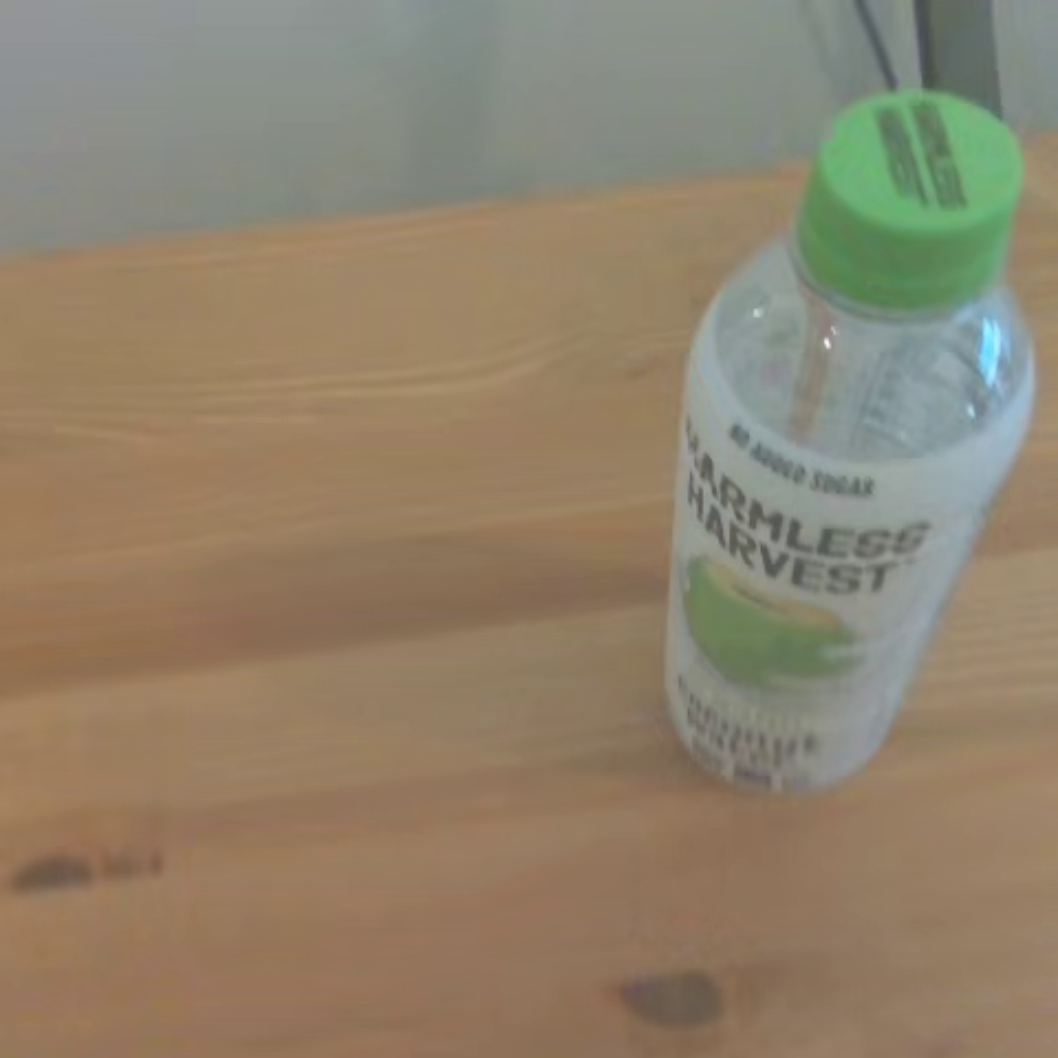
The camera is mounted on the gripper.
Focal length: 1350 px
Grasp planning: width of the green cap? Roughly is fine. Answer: approximately 3cm
